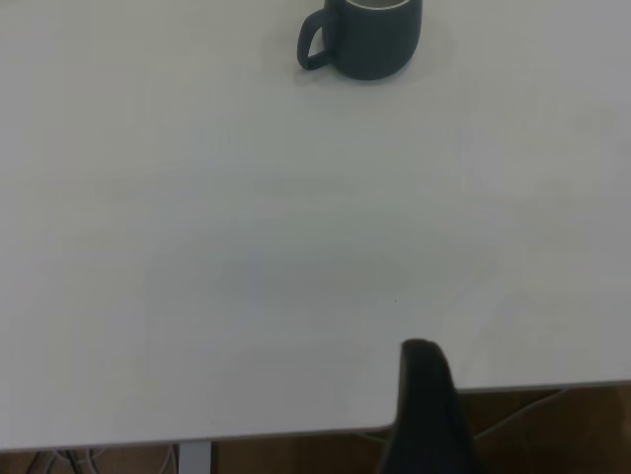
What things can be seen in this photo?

A dark mug, a white table, a dark gripper finger, cables and a brown floor

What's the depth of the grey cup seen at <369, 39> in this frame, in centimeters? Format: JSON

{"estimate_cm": 55}

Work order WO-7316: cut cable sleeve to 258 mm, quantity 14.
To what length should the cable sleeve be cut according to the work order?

258 mm

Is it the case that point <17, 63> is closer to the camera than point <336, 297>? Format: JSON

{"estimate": false}

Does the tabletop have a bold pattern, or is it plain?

The tabletop is plain and white, with no bold pattern.

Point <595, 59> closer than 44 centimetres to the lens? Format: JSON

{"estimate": false}

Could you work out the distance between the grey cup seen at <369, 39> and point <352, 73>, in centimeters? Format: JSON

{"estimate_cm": 5}

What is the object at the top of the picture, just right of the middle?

A dark mug with a handle

